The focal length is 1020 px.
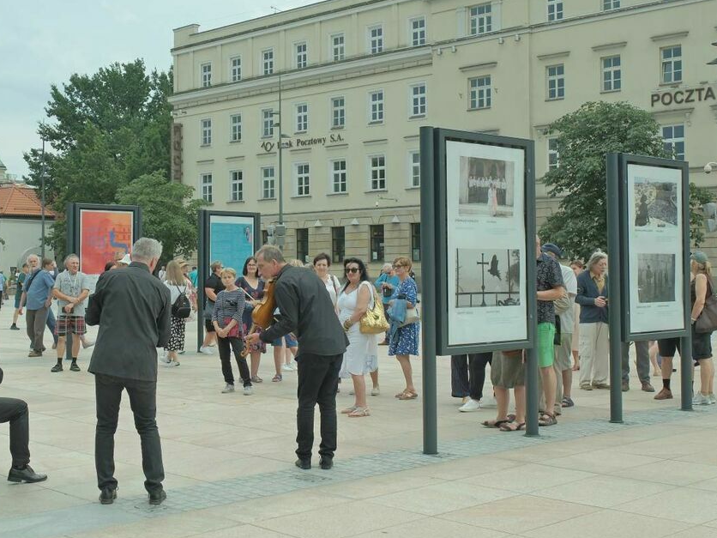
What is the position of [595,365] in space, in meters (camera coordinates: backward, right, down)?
(-14.40, 3.29, 1.35)

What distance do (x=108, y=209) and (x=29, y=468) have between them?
1160 centimetres

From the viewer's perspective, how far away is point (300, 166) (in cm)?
6367

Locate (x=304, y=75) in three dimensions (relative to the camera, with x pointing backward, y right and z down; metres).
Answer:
(-62.76, -3.36, -11.95)

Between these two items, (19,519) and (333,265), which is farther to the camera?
(333,265)

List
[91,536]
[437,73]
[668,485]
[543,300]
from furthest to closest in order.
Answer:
[437,73]
[543,300]
[668,485]
[91,536]

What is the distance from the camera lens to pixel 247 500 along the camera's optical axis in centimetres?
717

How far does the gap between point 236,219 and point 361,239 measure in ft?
129

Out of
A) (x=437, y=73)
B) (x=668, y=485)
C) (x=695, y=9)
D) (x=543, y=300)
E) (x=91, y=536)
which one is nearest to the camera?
(x=91, y=536)

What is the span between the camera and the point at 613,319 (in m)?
11.1

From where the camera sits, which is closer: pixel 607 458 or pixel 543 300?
pixel 607 458

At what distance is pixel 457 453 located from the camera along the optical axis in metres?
9.10

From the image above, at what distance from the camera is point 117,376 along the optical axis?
6959 millimetres

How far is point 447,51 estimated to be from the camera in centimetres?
5499

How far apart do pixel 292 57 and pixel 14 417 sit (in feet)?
190

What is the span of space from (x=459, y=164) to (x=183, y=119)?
63.2 metres

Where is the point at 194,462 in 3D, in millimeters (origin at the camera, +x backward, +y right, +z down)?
(-8637, -1395, 1638)

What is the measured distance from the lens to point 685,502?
278 inches

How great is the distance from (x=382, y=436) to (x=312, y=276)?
229cm

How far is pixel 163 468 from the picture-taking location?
7366 mm

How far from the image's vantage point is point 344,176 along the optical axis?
61.6 m

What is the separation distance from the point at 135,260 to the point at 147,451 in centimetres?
143
